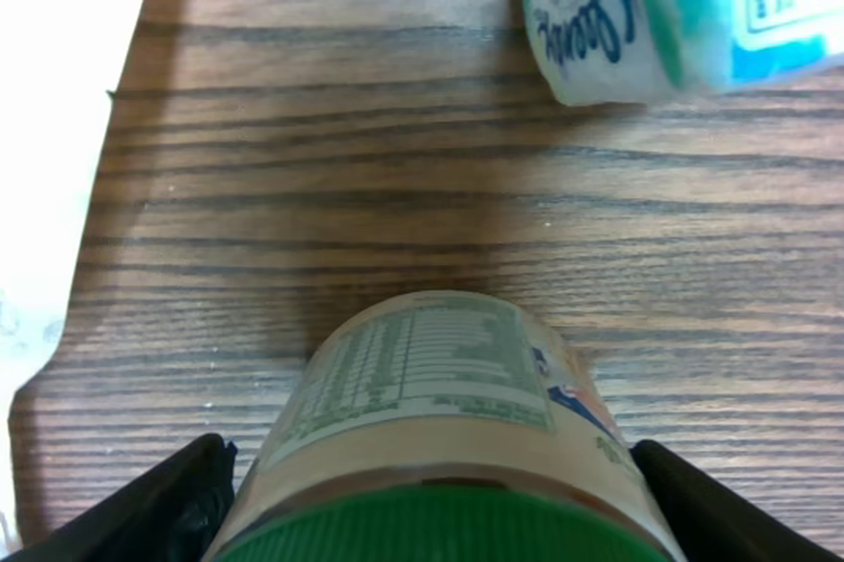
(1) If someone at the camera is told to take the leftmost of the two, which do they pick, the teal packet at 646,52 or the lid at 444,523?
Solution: the lid
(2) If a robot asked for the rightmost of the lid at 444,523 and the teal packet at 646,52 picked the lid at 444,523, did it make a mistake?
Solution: yes
